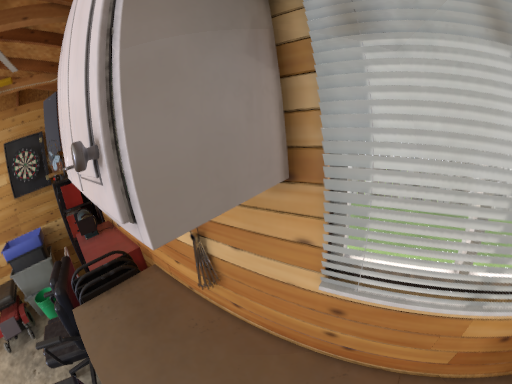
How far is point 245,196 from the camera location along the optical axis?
1.000 ft

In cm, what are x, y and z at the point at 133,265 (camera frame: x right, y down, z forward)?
(-75.2, 45.1, 106.7)

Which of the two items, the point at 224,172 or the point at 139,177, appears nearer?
the point at 139,177

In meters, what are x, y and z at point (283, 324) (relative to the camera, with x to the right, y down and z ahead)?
(0.090, 0.436, 0.584)

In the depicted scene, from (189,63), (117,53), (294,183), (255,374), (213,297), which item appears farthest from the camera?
(213,297)

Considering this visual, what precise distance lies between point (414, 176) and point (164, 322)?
96.6cm

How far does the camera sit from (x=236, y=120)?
273 mm

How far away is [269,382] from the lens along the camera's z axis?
44.8 centimetres

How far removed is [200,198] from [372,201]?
0.876ft

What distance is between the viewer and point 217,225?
1.990 feet

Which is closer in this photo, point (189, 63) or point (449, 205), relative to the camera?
point (189, 63)

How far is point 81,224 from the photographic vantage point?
1250mm

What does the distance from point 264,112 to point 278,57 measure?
13.5 centimetres

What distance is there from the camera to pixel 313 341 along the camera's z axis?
20.84 inches

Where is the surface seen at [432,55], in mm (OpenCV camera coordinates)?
(256, -198, 175)

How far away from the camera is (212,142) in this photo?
0.24 m

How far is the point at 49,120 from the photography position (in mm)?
1467

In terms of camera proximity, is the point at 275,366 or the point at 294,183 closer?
the point at 294,183

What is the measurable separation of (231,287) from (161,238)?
0.56 meters

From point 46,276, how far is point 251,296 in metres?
2.73

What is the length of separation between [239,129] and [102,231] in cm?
187.8

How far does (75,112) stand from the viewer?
22.7cm

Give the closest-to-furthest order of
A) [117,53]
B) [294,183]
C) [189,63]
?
[117,53] < [189,63] < [294,183]
